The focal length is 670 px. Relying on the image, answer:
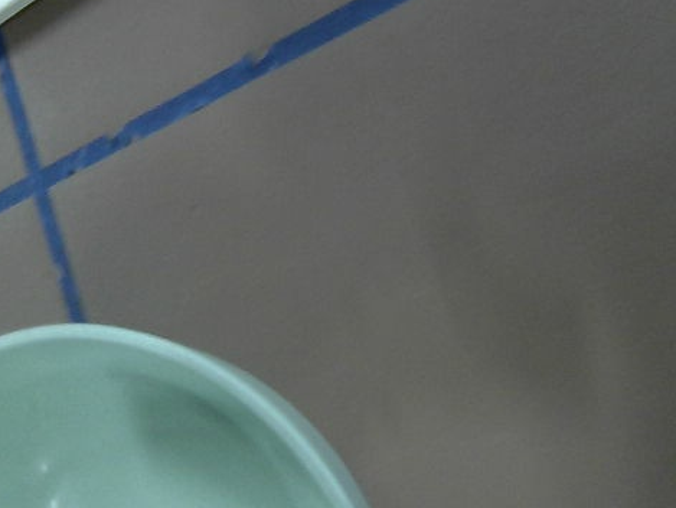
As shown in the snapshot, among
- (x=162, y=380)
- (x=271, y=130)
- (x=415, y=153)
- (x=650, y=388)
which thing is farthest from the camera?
(x=271, y=130)

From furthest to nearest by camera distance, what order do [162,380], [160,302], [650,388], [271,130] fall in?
[160,302] > [271,130] > [650,388] > [162,380]

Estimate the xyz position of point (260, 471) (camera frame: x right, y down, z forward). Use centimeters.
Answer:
(-2.2, 6.1, 18.7)

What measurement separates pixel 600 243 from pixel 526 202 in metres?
0.027

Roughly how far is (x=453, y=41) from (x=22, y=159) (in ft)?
0.693

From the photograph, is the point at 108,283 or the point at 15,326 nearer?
the point at 108,283

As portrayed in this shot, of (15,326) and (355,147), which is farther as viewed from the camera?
(15,326)

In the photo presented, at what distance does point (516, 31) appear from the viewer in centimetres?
22.2

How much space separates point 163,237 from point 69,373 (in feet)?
0.358

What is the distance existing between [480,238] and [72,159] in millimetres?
190

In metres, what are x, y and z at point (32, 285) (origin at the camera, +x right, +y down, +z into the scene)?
(-0.146, 0.015, 0.317)

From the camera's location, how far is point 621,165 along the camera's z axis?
21.1cm

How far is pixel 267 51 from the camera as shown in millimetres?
261

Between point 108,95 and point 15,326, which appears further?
point 15,326

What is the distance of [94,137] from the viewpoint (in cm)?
29.9

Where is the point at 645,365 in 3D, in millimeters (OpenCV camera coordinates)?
(97, 35, 210)

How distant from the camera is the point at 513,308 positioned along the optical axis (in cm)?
22.6

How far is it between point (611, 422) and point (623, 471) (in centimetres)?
1.6

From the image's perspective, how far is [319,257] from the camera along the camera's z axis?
0.255 m

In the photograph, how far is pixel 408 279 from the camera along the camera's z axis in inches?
9.48

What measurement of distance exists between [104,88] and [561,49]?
193 millimetres

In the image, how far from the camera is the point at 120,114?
292mm

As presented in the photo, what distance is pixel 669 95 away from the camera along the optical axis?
20.5 centimetres
